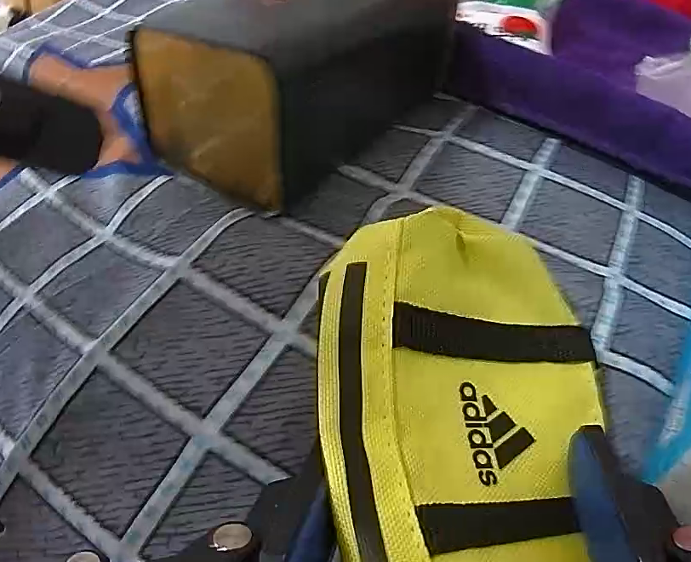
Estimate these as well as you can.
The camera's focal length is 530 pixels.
Depth check: is pixel <673, 536> in front of pixel <591, 24> from the camera's point of view? (yes/no)
Answer:
Yes
What's the straight distance from pixel <322, 121> over to pixel <79, 241>?
Answer:
0.099 m
Can you tell how far pixel <581, 378> is from the camera?
Answer:
0.124 m
How far into the scene is pixel <322, 121>, counting from the camera?
Answer:
0.174 m
Which one is more in the foreground, pixel <118, 99> or pixel <79, 241>?
Answer:
Pixel <79, 241>
Range to pixel <356, 352>?
Answer:
0.109 m
dist pixel <118, 99> to pixel <591, 24>?
Answer:
0.321 m
